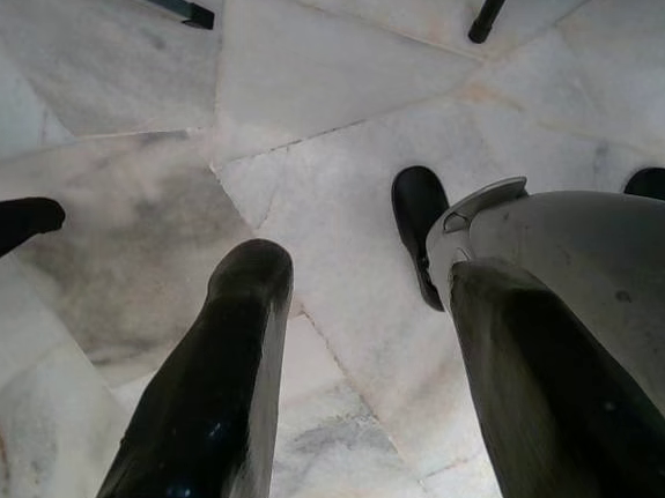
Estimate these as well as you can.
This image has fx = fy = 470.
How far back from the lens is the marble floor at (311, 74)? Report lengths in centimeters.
59.4 centimeters
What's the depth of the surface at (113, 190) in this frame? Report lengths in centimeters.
63.9 centimeters
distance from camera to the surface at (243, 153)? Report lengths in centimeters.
61.7 centimeters
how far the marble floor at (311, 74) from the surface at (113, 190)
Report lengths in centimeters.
30.9 centimeters
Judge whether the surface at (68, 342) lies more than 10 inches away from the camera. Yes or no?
yes
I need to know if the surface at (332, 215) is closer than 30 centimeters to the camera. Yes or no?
no
